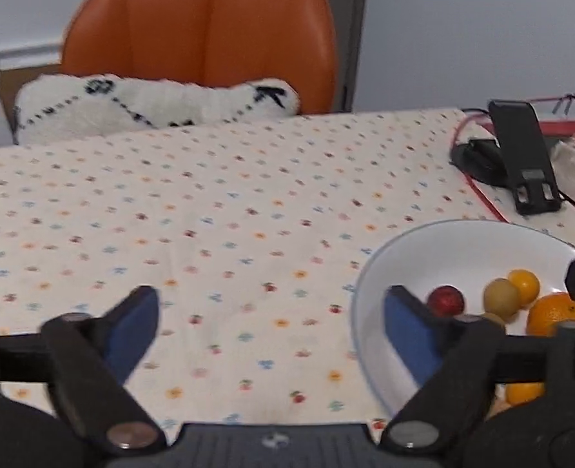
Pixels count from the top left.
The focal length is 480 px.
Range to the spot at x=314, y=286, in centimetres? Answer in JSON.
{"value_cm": 32.0}
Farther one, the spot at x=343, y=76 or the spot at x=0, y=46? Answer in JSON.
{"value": "spot at x=343, y=76"}
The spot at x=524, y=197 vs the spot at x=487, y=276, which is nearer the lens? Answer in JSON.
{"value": "spot at x=487, y=276"}
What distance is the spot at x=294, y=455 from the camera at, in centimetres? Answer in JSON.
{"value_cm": 6.0}
